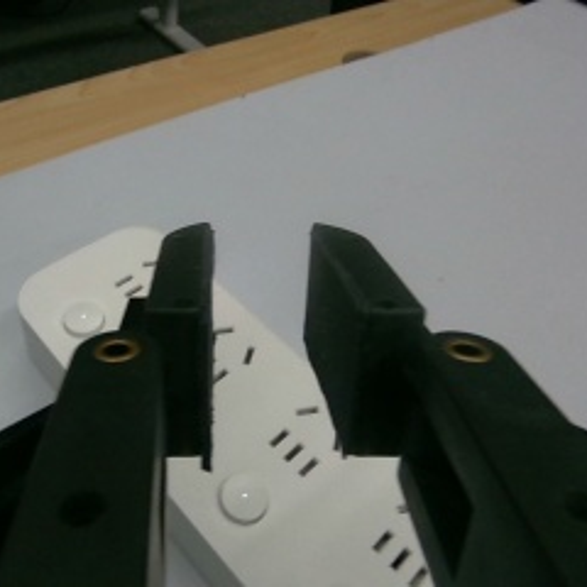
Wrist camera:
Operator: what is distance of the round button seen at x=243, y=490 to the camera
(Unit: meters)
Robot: 0.158 m.
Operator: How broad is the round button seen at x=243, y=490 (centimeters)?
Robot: 1.4 cm.
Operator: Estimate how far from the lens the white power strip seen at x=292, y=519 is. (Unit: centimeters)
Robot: 15.6 cm.
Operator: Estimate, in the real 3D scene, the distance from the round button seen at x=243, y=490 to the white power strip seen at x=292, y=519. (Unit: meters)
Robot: 0.017 m.
